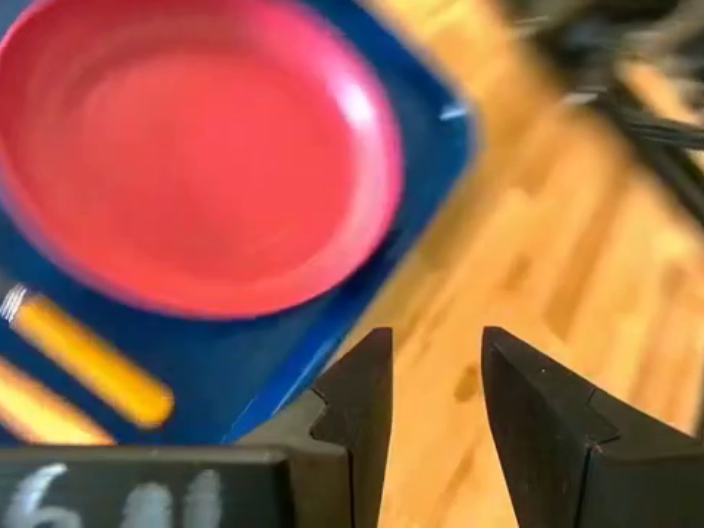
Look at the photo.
The left/right displacement of the tray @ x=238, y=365 relative to the tool tip is 115 millimetres to the left.
The lateral and vertical move bringing the gripper in line with the orange-tan handle @ x=12, y=398 is 210 millimetres to the left and 90 millimetres down.
The forward offset of the orange-tan handle @ x=12, y=398 from the gripper's fingertips along the tool axis is 107 millimetres.
